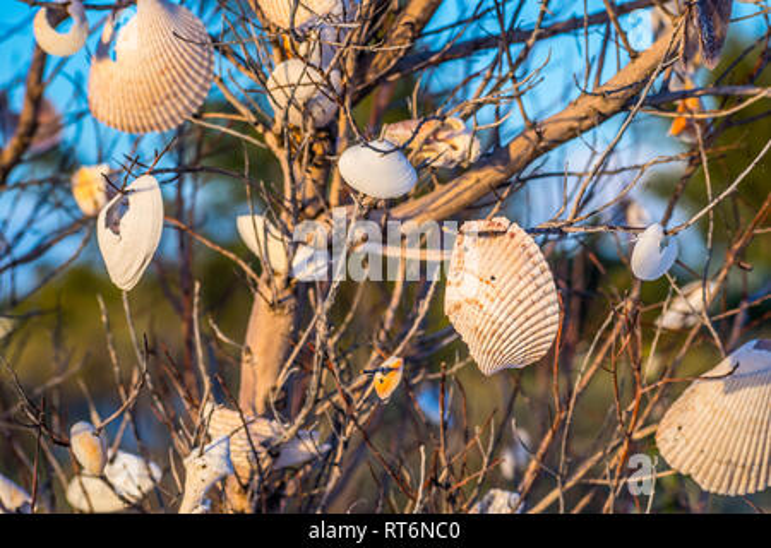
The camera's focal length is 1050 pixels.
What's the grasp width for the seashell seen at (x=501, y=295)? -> 6.0 cm
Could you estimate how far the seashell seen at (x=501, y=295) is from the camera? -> 56.5 cm
